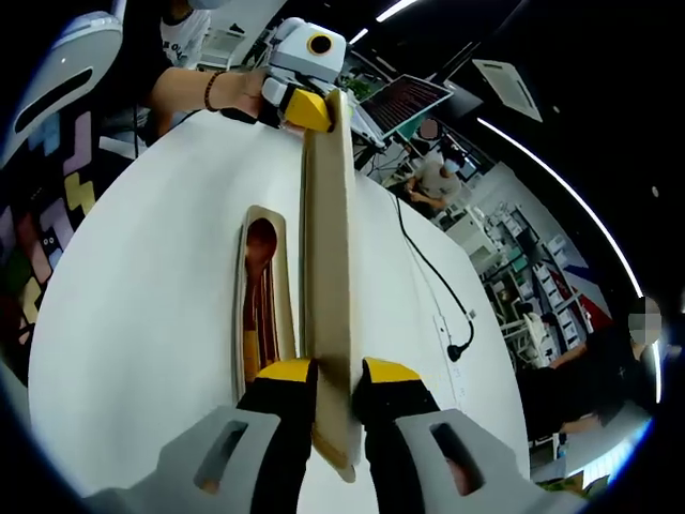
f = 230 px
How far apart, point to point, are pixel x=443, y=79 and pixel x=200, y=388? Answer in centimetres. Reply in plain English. The straight-line distance between pixel x=443, y=79 and pixel x=200, y=388 is 89.5 cm.
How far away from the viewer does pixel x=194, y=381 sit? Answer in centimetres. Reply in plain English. Pixel x=194, y=381 is at a depth of 13.2 cm.
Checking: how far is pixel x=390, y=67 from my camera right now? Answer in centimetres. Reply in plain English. Pixel x=390, y=67 is at a depth of 366.2 cm.
